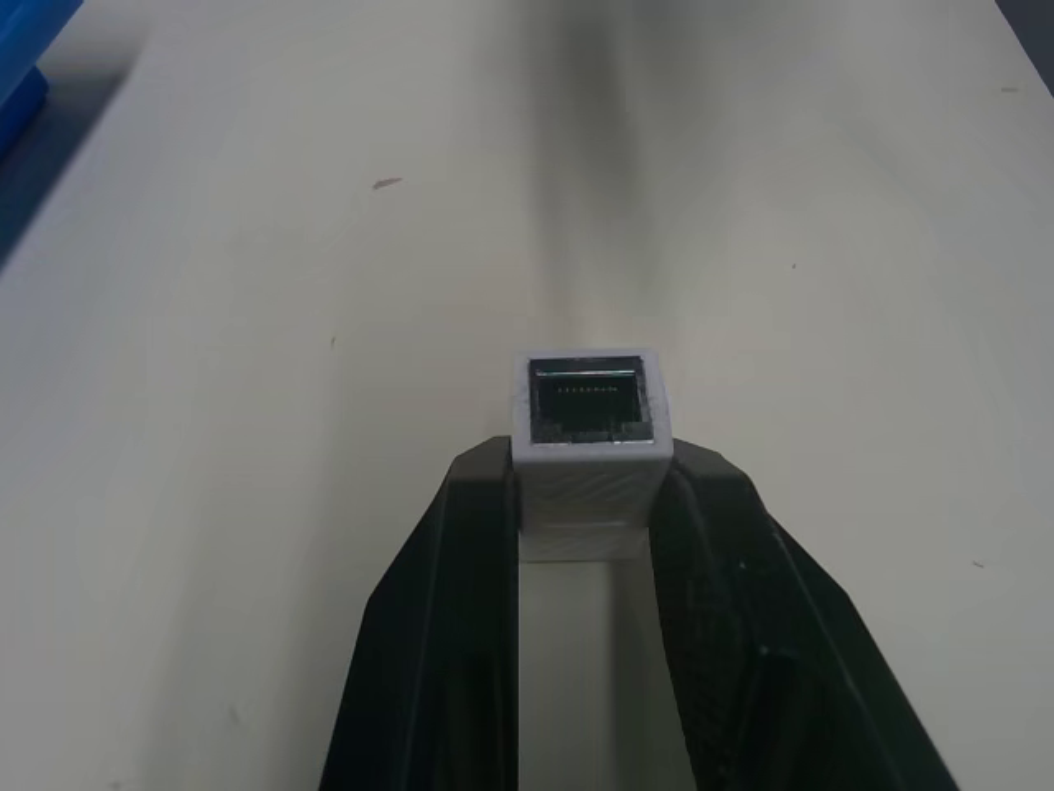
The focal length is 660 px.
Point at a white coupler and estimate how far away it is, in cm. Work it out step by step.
Position in the image: (590, 411)
Edges: (512, 458), (670, 452)
Size in pixels = √((670 - 512)² + (458 - 452)²) = 158 px
True size ≈ 2.0 cm
Depth = focal length · true size / size in pixels = 660 · 2.0 / 158 = 8.4 cm
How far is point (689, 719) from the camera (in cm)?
7.5
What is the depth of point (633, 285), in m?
0.135
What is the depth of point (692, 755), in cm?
7.4
